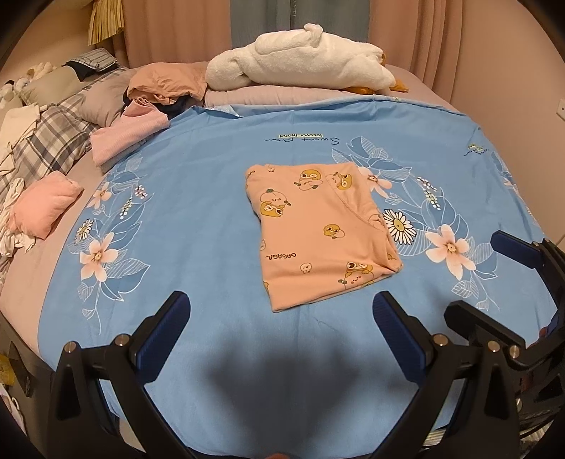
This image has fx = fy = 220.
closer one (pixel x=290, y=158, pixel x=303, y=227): pixel x=303, y=227
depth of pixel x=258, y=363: 19.4 centimeters
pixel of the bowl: bowl not visible
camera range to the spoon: not visible
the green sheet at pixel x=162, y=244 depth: green sheet not found
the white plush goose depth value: 46.3 centimeters
